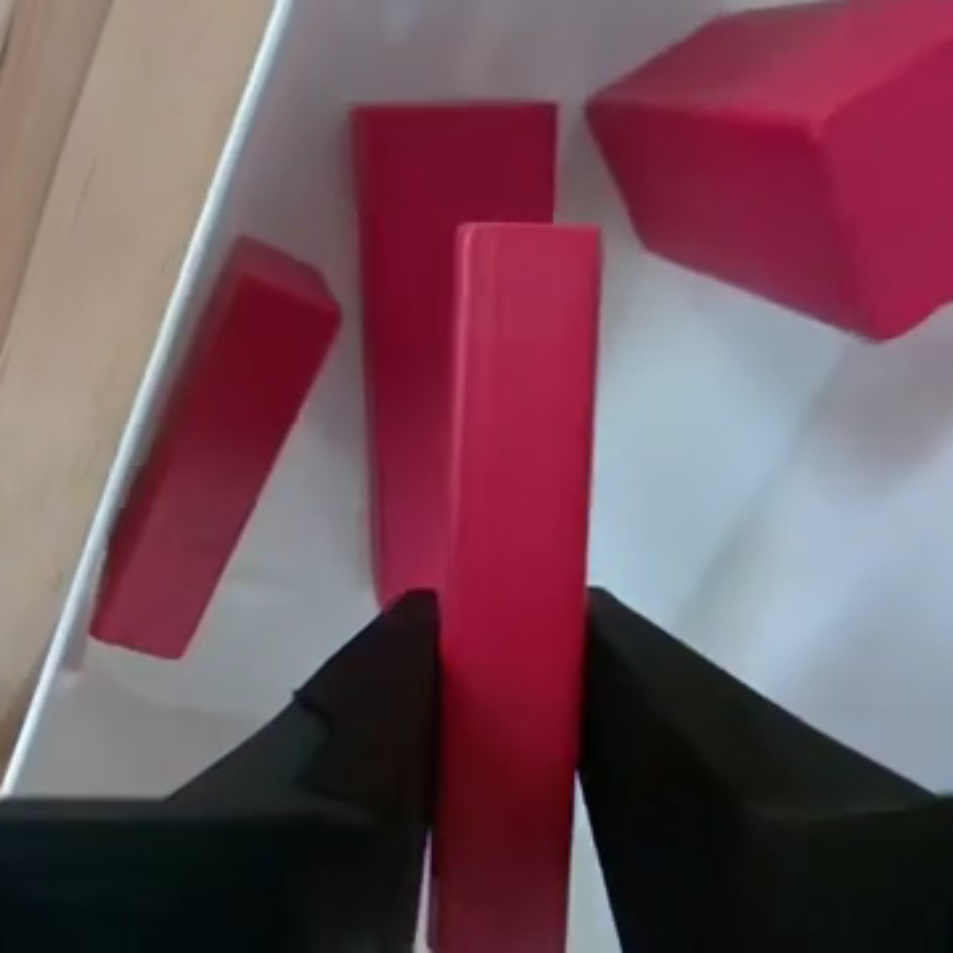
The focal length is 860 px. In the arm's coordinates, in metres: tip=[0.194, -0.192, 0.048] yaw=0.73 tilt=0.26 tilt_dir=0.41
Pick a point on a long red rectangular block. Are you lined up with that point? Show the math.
Long red rectangular block: pixel (520, 504)
Going straight down, the gripper lands at: (421, 479)
Offset right in the picture ≈ -0.006 m, ignoring height (the point only appears right of the landing spot because of the viewpoint)
Offset up in the picture ≈ 0.027 m, ignoring height (the point only appears below the landing spot because of the viewpoint)
Picture right, in the arm's axes = (cos(yaw), sin(yaw)) = (cos(0.73), sin(0.73)) = (0.745, 0.667)
Picture up, in the arm's axes = (-sin(yaw), cos(yaw)) = (-0.667, 0.745)
Move = offset right · picture right + offset up · picture up = -0.006 · (0.745, 0.667) + 0.027 · (-0.667, 0.745) = (-0.022, 0.016) m
New position = tip + move = (0.194, -0.192) + (-0.022, 0.016) = (0.172, -0.176) m
Distance to move = √((-0.022)² + 0.016²) = 0.027 m
Lined up (within 0.02 m)? 0.027 ≥ 0.02, so no
